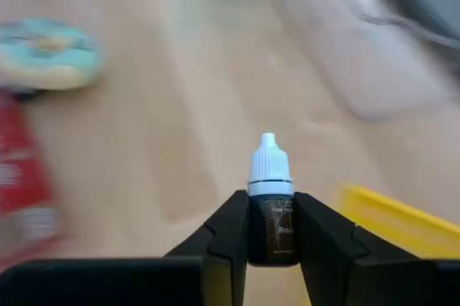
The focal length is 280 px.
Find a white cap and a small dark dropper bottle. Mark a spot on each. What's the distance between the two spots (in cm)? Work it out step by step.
White cap: at (270, 181), depth ≈ 9.9 cm
Small dark dropper bottle: at (272, 246), depth ≈ 8.8 cm
Difference in the image plane ≈ 2.0 cm
Depth difference = 9.9 - 8.8 = 1.1 cm
Total distance = sqrt(difference in the image plane^2 + depth difference^2) = sqrt(2.0^2 + 1.1^2) = 2.3 cm
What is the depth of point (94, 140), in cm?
23.2
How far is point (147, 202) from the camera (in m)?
0.213
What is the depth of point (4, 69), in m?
0.225
